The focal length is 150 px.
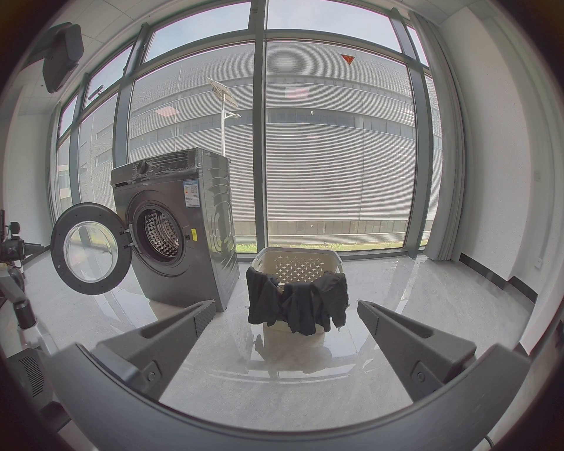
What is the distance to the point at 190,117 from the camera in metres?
0.996

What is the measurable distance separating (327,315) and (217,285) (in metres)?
0.521

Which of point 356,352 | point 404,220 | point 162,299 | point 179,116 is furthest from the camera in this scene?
point 404,220

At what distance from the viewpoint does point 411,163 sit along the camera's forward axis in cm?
112.0

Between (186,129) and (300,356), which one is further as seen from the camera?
(186,129)

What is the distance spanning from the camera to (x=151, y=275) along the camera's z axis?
67.0 cm

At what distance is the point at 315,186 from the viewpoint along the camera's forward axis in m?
1.194

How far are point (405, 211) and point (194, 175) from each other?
1729 mm

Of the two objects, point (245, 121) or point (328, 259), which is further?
point (245, 121)

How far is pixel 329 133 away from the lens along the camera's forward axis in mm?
1064

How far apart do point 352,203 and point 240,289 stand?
3.663 ft

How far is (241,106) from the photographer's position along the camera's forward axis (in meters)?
0.992

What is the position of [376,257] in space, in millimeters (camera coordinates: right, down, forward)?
(900, 311, 1301)

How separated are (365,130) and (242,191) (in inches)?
44.85

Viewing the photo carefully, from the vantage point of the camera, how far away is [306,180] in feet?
3.872

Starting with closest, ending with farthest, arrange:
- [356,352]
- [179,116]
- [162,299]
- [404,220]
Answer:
[356,352], [162,299], [179,116], [404,220]

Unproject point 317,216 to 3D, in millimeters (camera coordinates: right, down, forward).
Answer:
(295, -73, 1271)

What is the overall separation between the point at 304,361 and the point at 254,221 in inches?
40.03

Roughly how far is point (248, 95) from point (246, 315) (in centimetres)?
153.4

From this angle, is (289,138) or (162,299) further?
(289,138)

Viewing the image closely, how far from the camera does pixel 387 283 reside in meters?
0.942

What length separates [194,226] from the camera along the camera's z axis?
0.587 meters

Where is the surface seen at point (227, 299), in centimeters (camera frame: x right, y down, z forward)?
(-31.7, 42.7, 79.6)
